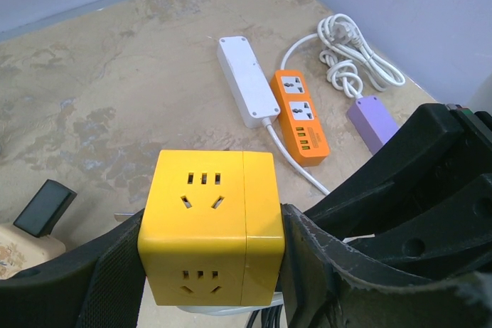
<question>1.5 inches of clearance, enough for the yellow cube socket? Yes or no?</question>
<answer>No.</answer>
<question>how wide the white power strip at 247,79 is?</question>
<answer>About 2.2 inches.</answer>
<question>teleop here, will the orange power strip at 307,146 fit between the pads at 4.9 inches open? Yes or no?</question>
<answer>Yes.</answer>
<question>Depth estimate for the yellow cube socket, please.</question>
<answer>About 4.7 inches.</answer>
